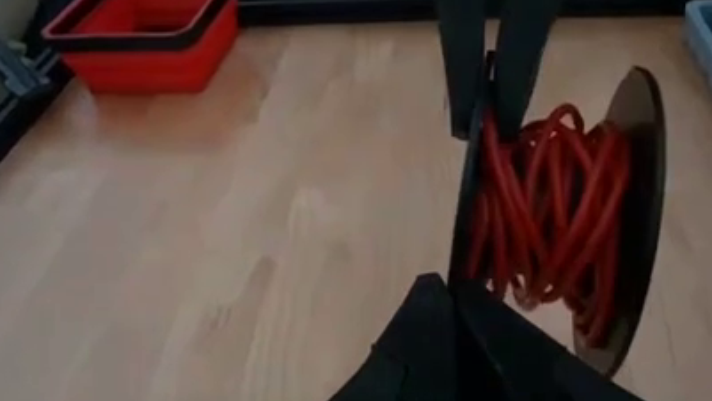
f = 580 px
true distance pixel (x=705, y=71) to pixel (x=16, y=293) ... 44.5 centimeters.
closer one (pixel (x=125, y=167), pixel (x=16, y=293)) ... Pixel (x=16, y=293).
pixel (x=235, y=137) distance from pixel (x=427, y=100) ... 13.3 centimeters.
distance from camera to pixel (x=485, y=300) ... 9.1 centimeters.
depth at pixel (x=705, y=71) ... 37.1 centimeters.
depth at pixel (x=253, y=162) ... 37.6 centimeters.
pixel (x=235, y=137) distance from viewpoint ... 39.7 centimeters.
